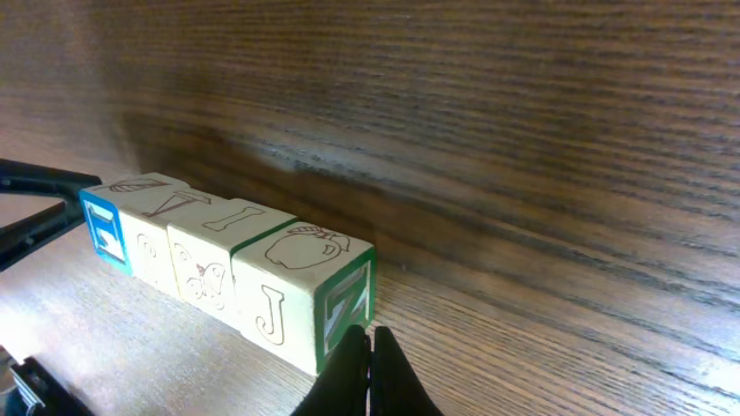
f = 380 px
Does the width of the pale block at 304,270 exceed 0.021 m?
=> yes
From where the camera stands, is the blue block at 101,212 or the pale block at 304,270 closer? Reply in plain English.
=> The pale block sits closer.
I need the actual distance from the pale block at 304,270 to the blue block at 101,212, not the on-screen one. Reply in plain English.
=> It's about 0.096 m.
